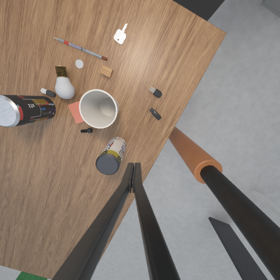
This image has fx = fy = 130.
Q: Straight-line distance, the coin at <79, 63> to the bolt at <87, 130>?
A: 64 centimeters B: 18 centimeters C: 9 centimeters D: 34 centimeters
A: B
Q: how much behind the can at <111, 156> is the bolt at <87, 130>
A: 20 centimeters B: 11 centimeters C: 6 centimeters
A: B
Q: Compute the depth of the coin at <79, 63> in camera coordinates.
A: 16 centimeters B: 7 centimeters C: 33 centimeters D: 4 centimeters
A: C
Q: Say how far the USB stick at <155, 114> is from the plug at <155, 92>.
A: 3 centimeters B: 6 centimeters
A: B
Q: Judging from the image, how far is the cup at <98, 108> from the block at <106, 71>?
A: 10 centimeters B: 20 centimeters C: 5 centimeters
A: A
